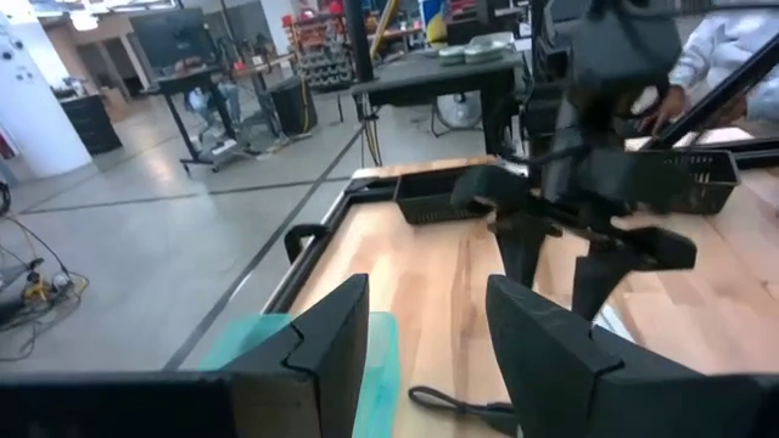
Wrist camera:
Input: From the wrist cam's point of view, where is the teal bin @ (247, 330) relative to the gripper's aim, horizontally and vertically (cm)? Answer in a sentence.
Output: The offset is 16.3 centimetres left and 19.1 centimetres down.
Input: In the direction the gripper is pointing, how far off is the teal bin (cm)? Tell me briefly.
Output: Around 25.1 centimetres forward.
